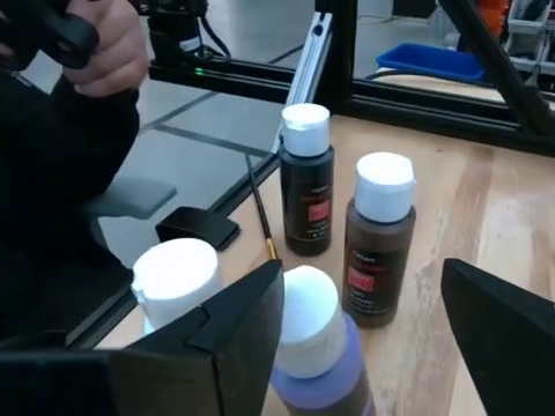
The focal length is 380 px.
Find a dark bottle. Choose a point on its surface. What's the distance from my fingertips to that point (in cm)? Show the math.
Where the fingertips would meet: at (361, 272), depth: about 10.9 cm
Dark bottle: at (306, 151), depth: about 21.3 cm
Ahead = object depth - fingertip depth = 21.3 - 10.9 = 10.4 cm
Right of the fingertips: about -2.1 cm
Down from the fingertips: about -5.1 cm
Distance = sqrt(ahead^2 + right^2 + down^2) = sqrt(10.4^2 + (-2.1)^2 + (-5.1)^2) = 11.8 cm
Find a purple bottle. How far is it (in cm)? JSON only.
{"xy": [319, 374], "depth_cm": 11.2}
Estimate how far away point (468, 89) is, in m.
0.473
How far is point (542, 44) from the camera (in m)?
1.647
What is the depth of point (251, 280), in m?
0.089
